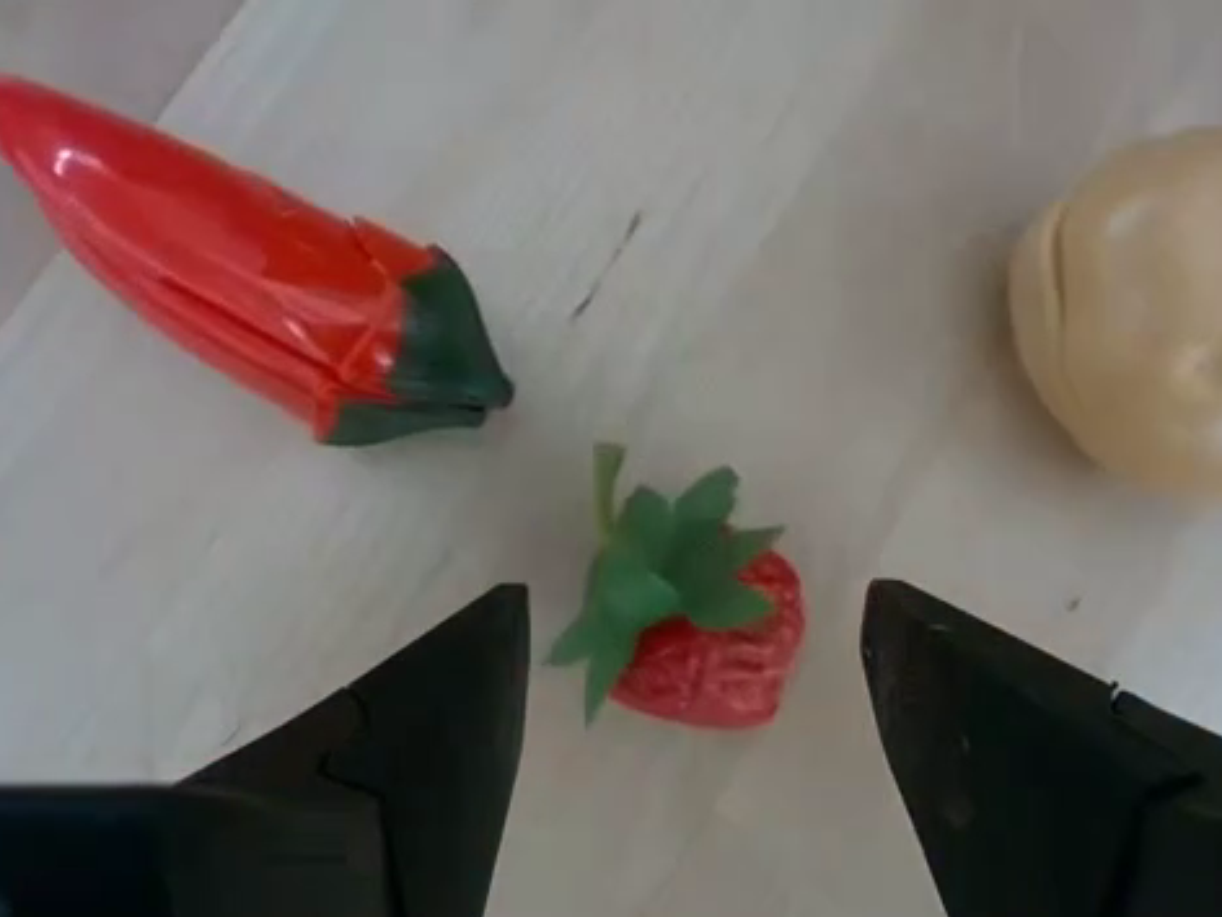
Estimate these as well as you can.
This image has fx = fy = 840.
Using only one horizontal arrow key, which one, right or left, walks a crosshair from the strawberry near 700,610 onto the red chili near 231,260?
left
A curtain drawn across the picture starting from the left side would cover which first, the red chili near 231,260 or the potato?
the red chili
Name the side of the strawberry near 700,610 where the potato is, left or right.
right
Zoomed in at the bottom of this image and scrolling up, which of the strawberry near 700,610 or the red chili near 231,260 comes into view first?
the strawberry
